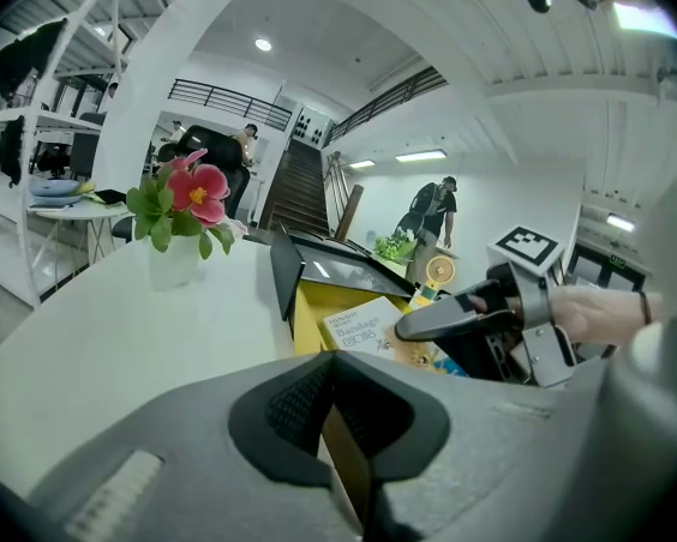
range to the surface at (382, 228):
4.2 meters
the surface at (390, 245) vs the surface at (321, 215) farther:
the surface at (321, 215)
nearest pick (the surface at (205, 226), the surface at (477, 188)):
the surface at (205, 226)
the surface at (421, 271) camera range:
2.3 meters
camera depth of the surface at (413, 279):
2.4 meters
